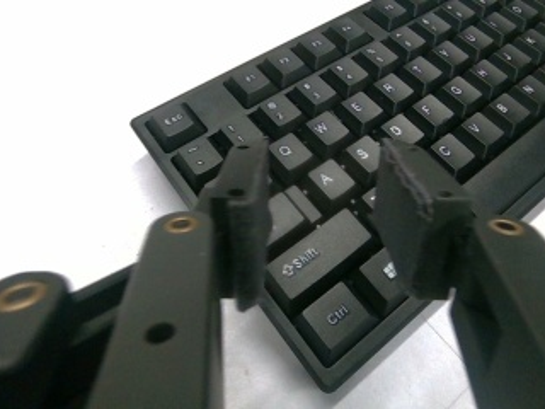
The Shift key located at (x=307, y=268) is roughly 1.8 centimeters across.
Along its longest axis, the Shift key located at (x=307, y=268) measures 3.8 centimeters.
In this image, the depth of the space bar is roughly 14.3 centimeters.
The actual distance between the space bar located at (x=511, y=174) and the Shift key located at (x=307, y=268) is close to 8.9 centimeters.
In this photo, of the Shift key located at (x=307, y=268) and the keyboard, the more distant one is the keyboard.
